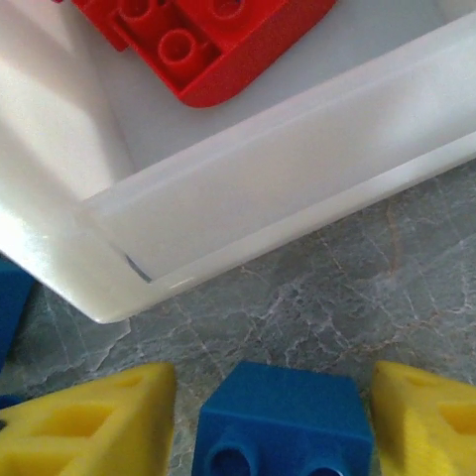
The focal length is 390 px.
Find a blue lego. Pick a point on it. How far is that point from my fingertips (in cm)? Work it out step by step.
Where the fingertips would meet: at (274, 380), depth ≈ 9.3 cm
Blue lego: at (279, 416), depth ≈ 7.2 cm
Ahead = object depth − fingertip depth = 7.2 − 9.3 = -2.1 cm
Right of the fingertips ≈ 0.1 cm
Down from the fingertips ≈ -0.1 cm
Distance = √(ahead² + right² + down²) = √((-2.1)² + 0.1² + (-0.1)²) = 2.1 cm
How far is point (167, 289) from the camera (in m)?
0.079
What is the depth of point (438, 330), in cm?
10.3
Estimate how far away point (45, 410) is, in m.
0.068
